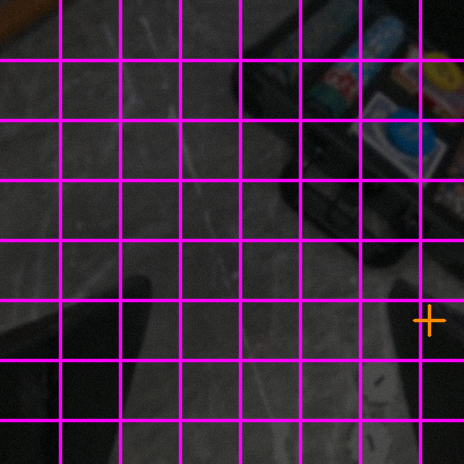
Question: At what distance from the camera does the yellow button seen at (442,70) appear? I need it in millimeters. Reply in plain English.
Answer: 442 millimeters from the camera.

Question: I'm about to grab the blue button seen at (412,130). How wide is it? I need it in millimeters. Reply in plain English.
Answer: Close to 50 millimeters.

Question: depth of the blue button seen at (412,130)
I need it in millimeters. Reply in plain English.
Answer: Somewhere near 388 millimeters.

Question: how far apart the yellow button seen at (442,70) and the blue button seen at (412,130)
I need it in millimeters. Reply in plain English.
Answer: approx 107 millimeters

